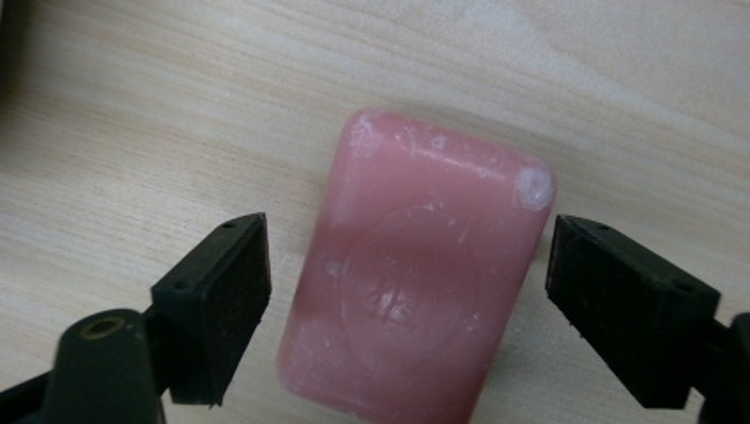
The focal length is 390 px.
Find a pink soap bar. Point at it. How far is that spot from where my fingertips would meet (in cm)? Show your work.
Where the fingertips would meet: pixel (404, 234), depth ≈ 11.2 cm
Pink soap bar: pixel (434, 216), depth ≈ 8.9 cm
Ahead = object depth - fingertip depth = 8.9 - 11.2 = -2.3 cm
Right of the fingertips ≈ 0.5 cm
Down from the fingertips ≈ -0.5 cm
Total distance = √(ahead² + right² + down²) = √((-2.3)² + 0.5² + (-0.5)²) = 2.4 cm
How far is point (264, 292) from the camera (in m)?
0.094
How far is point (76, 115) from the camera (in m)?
0.128
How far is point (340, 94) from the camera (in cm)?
11.8
